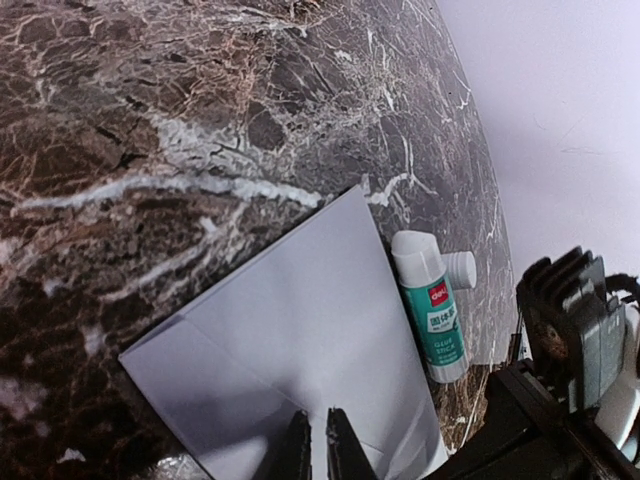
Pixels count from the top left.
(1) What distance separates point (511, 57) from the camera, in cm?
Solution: 46.5 cm.
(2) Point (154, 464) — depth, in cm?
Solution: 6.1 cm.
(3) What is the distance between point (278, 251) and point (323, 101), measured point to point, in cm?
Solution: 7.0 cm.
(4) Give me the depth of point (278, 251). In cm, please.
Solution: 10.0 cm.
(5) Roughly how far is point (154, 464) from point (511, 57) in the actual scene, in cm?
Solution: 66.6 cm.
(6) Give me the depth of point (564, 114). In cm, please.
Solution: 44.8 cm.
